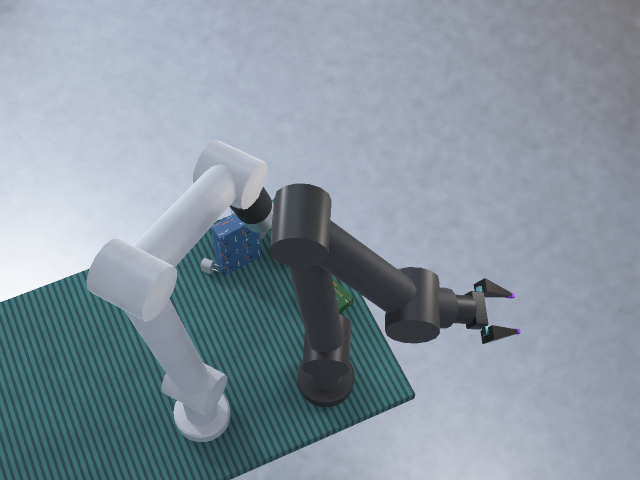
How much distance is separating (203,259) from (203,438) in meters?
0.418

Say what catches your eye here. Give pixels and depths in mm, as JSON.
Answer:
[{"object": "box", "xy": [234, 244], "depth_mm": 2156}]

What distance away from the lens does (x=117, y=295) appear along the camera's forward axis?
138.6cm

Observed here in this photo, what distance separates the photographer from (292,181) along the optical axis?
335.6cm

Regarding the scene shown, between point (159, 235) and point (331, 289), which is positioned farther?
point (331, 289)

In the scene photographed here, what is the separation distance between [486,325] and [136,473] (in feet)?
2.606

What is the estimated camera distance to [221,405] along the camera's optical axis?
6.712 feet

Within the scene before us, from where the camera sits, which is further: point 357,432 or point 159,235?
point 357,432

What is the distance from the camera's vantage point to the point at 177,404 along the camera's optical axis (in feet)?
6.712

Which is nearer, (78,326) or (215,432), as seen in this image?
(215,432)

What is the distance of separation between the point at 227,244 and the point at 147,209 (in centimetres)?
121.9

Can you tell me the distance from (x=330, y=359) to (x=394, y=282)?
0.327 m

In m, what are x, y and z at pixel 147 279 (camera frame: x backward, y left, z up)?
(-1.374, 0.242, -0.055)

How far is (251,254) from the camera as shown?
7.335 ft

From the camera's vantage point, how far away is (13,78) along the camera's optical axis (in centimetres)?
357.4

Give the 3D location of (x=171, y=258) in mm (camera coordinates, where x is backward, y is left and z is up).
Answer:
(-1455, 221, -27)

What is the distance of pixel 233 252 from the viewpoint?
7.155 ft

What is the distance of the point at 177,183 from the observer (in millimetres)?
3346
